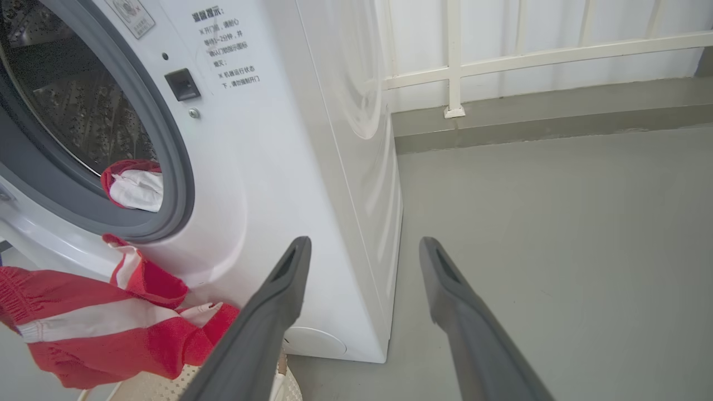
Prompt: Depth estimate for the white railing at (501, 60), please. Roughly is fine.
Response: 90 cm

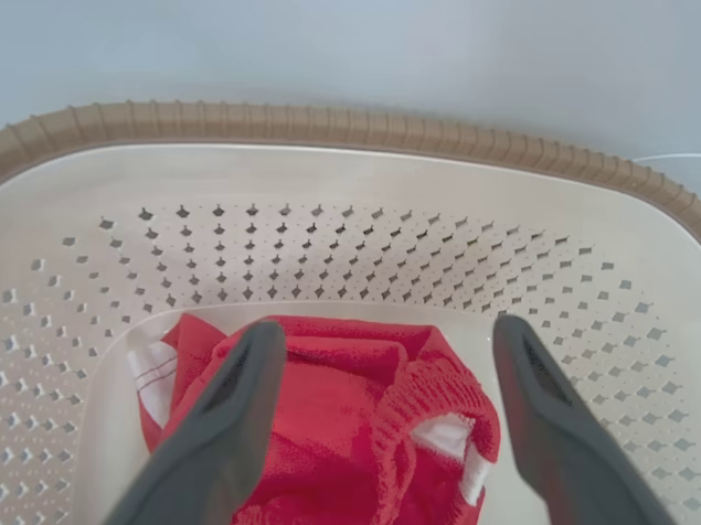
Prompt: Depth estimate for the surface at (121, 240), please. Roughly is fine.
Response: 20 cm

